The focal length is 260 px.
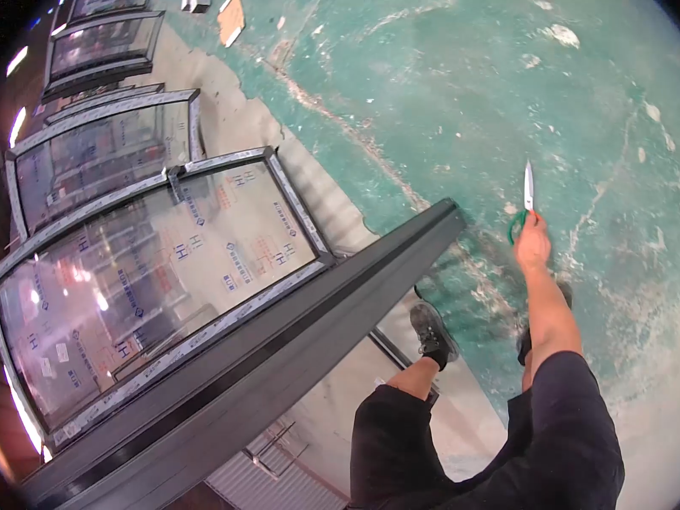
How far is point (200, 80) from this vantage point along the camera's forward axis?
1.187 metres

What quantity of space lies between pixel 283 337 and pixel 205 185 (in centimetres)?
157.1

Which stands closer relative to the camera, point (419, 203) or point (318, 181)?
point (419, 203)

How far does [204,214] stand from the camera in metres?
1.652

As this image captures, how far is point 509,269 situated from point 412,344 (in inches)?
20.02

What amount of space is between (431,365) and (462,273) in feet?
1.012

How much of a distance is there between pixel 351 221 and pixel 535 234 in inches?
24.75

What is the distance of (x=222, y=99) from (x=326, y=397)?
6.457ft

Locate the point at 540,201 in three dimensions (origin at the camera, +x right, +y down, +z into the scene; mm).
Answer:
(510, -145, 516)

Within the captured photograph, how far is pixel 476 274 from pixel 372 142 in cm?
52.9

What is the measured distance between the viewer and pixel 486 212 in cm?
63.6

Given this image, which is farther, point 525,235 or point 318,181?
point 318,181

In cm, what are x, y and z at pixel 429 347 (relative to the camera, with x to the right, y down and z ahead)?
(30.7, 31.6, 82.3)

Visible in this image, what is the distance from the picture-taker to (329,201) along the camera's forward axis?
38.56 inches

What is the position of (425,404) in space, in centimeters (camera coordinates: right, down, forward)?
(20.4, 36.1, 53.3)

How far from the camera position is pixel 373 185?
0.848m

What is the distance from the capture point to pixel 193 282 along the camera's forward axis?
8.159 feet

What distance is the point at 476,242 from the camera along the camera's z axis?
2.261 feet

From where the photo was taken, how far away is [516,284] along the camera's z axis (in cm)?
64.4

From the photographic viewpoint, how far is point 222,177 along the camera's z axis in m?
1.380
